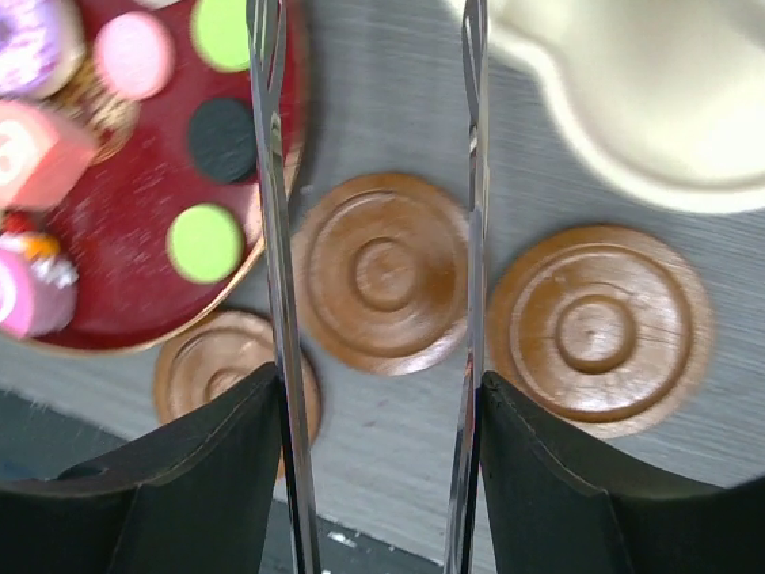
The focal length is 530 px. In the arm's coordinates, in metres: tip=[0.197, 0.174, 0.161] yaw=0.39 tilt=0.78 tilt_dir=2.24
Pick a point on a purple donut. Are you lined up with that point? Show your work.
Purple donut: at (4, 29)
Spot straight below the gripper: (450, 315)
Offset right in the image ≈ -0.244 m
Offset up in the image ≈ 0.152 m
Image right, in the arm's axes = (cos(yaw), sin(yaw)) = (cos(0.39), sin(0.39)) = (0.925, 0.380)
Image up, in the arm's axes = (-sin(yaw), cos(yaw)) = (-0.380, 0.925)
Move = offset right * image right + offset up * image up = -0.244 * (0.925, 0.380) + 0.152 * (-0.380, 0.925) = (-0.283, 0.048) m
Target = tip + move = (0.197, 0.174) + (-0.283, 0.048) = (-0.086, 0.222) m
Distance to move = sqrt((-0.283)^2 + 0.048^2) = 0.287 m
Lined up (within 0.02 m)? 0.287 >= 0.02, so no
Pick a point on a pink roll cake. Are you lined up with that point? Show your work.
Pink roll cake: at (23, 295)
Spot straight below the gripper: (450, 315)
Offset right in the image ≈ -0.245 m
Offset up in the image ≈ 0.006 m
Image right, in the arm's axes = (cos(yaw), sin(yaw)) = (cos(0.39), sin(0.39)) = (0.925, 0.380)
Image up, in the arm's axes = (-sin(yaw), cos(yaw)) = (-0.380, 0.925)
Move = offset right * image right + offset up * image up = -0.245 * (0.925, 0.380) + 0.006 * (-0.380, 0.925) = (-0.229, -0.088) m
Target = tip + move = (0.197, 0.174) + (-0.229, -0.088) = (-0.032, 0.086) m
Distance to move = sqrt((-0.229)^2 + (-0.088)^2) = 0.245 m
Lined up (within 0.02 m)? 0.245 >= 0.02, so no
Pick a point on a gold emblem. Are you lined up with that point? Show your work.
Gold emblem: at (86, 101)
Spot straight below the gripper: (450, 315)
Offset right in the image ≈ -0.221 m
Offset up in the image ≈ 0.121 m
Image right, in the arm's axes = (cos(yaw), sin(yaw)) = (cos(0.39), sin(0.39)) = (0.925, 0.380)
Image up, in the arm's axes = (-sin(yaw), cos(yaw)) = (-0.380, 0.925)
Move = offset right * image right + offset up * image up = -0.221 * (0.925, 0.380) + 0.121 * (-0.380, 0.925) = (-0.250, 0.028) m
Target = tip + move = (0.197, 0.174) + (-0.250, 0.028) = (-0.053, 0.202) m
Distance to move = sqrt((-0.250)^2 + 0.028^2) = 0.252 m
Lined up (within 0.02 m)? 0.252 >= 0.02, so no
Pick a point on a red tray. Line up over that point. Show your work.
Red tray: at (110, 223)
Spot straight below the gripper: (450, 315)
Offset right in the image ≈ -0.212 m
Offset up in the image ≈ 0.048 m
Image right, in the arm's axes = (cos(yaw), sin(yaw)) = (cos(0.39), sin(0.39)) = (0.925, 0.380)
Image up, in the arm's axes = (-sin(yaw), cos(yaw)) = (-0.380, 0.925)
Move = offset right * image right + offset up * image up = -0.212 * (0.925, 0.380) + 0.048 * (-0.380, 0.925) = (-0.214, -0.036) m
Target = tip + move = (0.197, 0.174) + (-0.214, -0.036) = (-0.017, 0.138) m
Distance to move = sqrt((-0.214)^2 + (-0.036)^2) = 0.217 m
Lined up already (within 0.02 m)? 0.217 >= 0.02, so no
